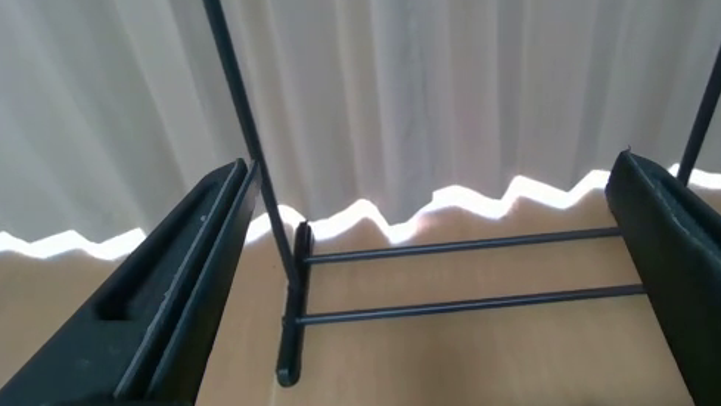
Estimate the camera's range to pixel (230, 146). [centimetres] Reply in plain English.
Along the camera's viewing axis, pixel (230, 146) is 105.2 centimeters out.
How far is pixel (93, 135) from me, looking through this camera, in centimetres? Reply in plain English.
Judging by eye, pixel (93, 135) is 102.4 centimeters from the camera.
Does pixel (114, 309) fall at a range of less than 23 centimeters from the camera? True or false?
true
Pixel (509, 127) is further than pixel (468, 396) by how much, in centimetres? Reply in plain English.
Subtracting the depth of pixel (468, 396) from that of pixel (509, 127) gives 21.6 centimeters.
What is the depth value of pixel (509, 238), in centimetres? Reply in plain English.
Pixel (509, 238) has a depth from the camera of 106.4 centimeters.
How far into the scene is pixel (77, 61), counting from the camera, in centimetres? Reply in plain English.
In this image, the depth of pixel (77, 61) is roughly 92.1 centimeters.
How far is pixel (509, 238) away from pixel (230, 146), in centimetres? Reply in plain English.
In the real scene, pixel (509, 238) and pixel (230, 146) are separated by 64.4 centimeters, point to point.
